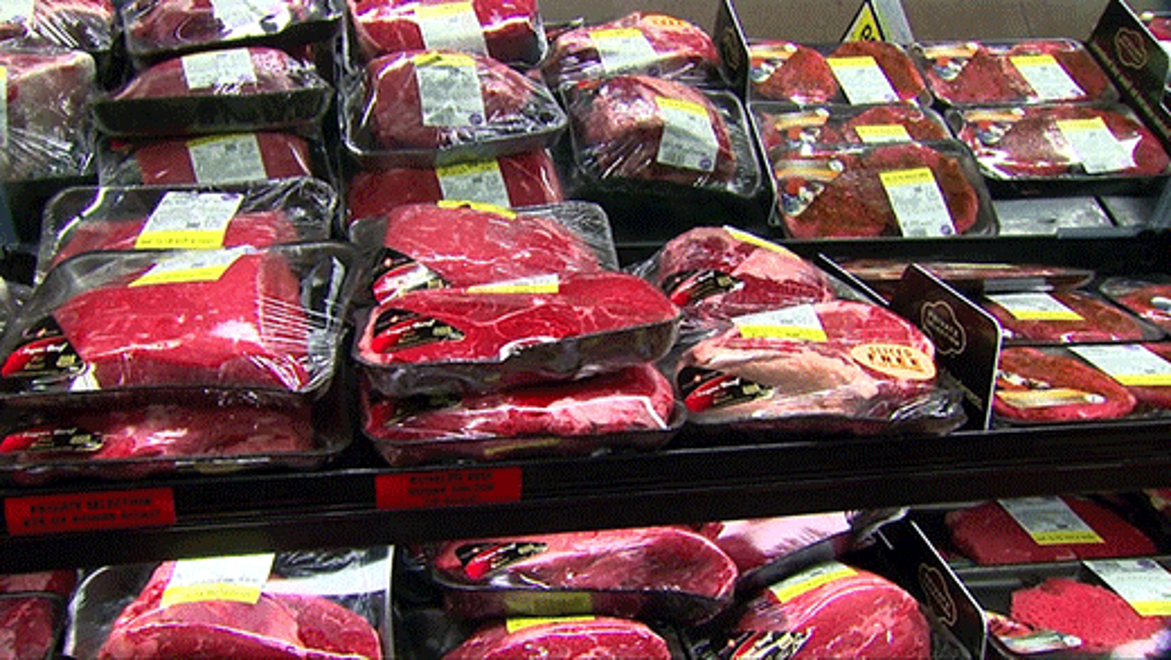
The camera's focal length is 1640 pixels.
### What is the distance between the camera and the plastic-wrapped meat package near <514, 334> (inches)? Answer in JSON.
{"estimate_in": 46.7}

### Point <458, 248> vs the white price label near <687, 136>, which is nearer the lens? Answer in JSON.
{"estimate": "point <458, 248>"}

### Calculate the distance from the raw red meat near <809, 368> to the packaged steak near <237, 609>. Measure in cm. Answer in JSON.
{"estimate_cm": 48.1}

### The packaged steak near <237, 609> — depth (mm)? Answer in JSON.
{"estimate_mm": 1264}

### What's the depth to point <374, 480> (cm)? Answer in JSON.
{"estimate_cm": 115.4}

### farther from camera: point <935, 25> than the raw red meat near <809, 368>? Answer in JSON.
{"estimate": true}

